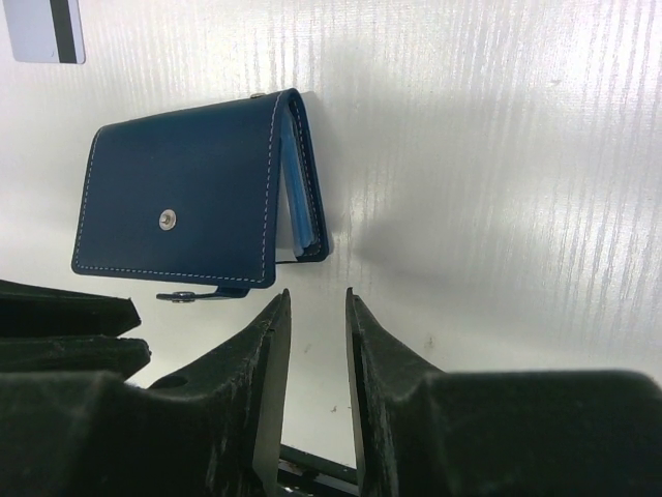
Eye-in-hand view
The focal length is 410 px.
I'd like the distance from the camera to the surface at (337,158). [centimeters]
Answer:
17.1 cm
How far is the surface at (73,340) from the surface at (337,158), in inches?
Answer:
4.6 in
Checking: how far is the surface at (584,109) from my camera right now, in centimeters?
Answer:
13.4 cm
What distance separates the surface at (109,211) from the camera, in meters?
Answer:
0.189 m
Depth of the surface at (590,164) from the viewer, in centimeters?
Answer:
13.8 cm
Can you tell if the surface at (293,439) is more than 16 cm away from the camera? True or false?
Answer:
True
